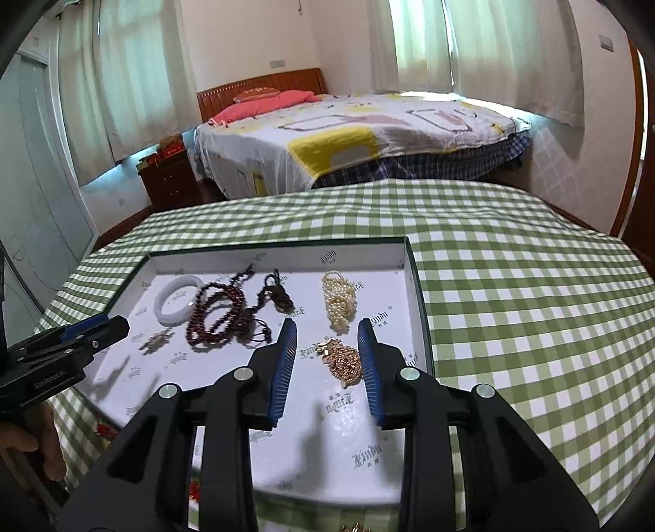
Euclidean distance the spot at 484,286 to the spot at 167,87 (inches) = 101.7
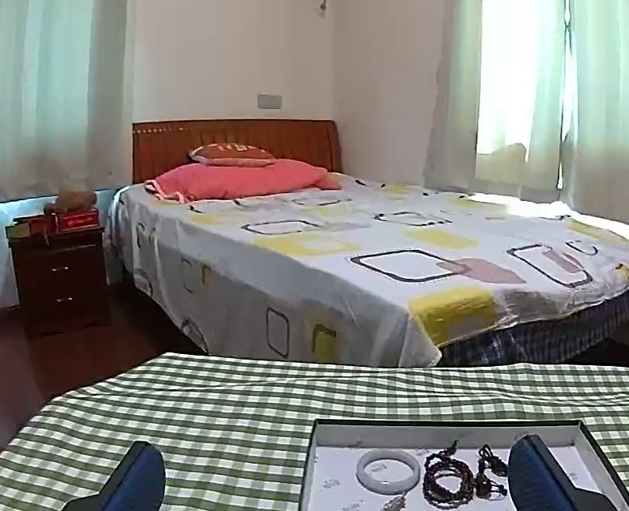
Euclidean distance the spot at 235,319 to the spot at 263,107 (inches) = 77.3
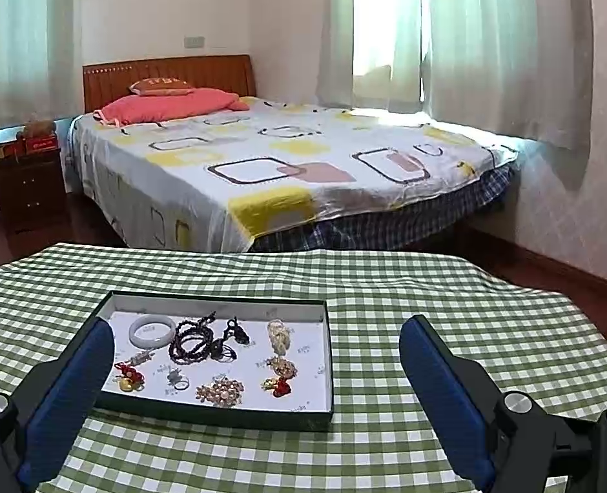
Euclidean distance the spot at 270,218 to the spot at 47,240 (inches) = 65.9
